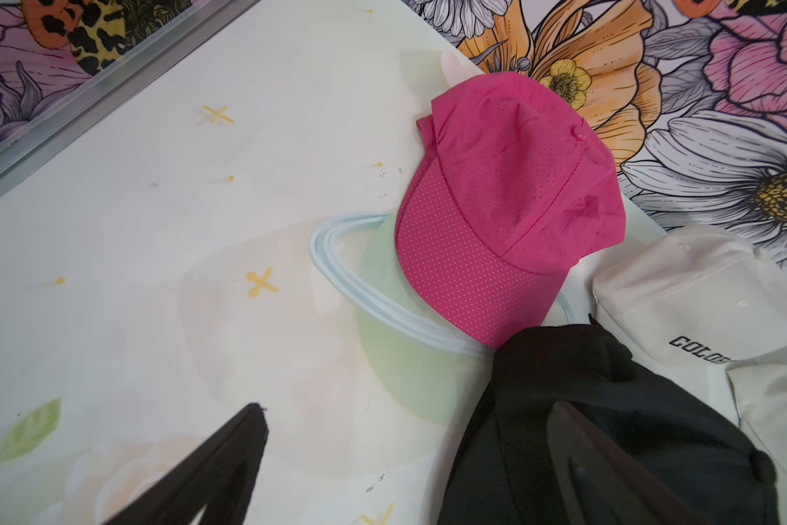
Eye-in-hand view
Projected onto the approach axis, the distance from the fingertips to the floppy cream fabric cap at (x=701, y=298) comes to 6.5 in.
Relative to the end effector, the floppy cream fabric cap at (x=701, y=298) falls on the right.
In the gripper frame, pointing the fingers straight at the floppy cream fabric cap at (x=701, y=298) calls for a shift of 10.7 in to the right and 2.8 in down.
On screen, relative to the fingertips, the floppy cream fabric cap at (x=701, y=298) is higher.
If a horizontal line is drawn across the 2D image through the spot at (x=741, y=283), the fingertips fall below it.
